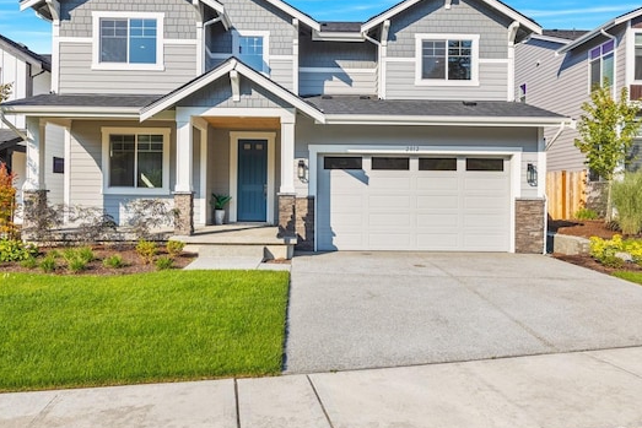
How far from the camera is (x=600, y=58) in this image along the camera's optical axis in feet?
57.3

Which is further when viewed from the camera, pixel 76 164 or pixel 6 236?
pixel 76 164

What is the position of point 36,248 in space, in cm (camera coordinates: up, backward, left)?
(-68, -981, 568)

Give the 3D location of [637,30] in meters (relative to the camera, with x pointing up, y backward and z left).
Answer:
(5.95, -16.03, -10.22)

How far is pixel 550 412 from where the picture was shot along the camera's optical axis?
3821mm

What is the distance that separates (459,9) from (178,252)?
1001cm

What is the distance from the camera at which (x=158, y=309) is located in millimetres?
6183

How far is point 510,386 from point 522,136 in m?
9.15

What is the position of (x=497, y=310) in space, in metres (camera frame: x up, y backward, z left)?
(-1.31, -6.85, -2.40)

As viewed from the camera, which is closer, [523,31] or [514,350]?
[514,350]

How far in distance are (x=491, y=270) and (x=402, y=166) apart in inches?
141

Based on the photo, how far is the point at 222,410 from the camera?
3811mm

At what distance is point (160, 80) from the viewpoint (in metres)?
12.4

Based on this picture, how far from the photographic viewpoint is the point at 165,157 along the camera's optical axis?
12.7 meters

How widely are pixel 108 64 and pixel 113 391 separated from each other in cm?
1034

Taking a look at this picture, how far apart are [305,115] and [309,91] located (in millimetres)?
3080

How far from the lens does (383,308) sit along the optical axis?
271 inches

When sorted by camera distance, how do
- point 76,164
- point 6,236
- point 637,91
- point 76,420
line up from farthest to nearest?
1. point 637,91
2. point 76,164
3. point 6,236
4. point 76,420

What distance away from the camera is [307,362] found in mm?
4908

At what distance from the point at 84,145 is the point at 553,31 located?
18909mm

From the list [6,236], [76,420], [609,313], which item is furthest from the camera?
[6,236]

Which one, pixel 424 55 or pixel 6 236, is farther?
pixel 424 55

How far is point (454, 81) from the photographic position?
44.3 ft
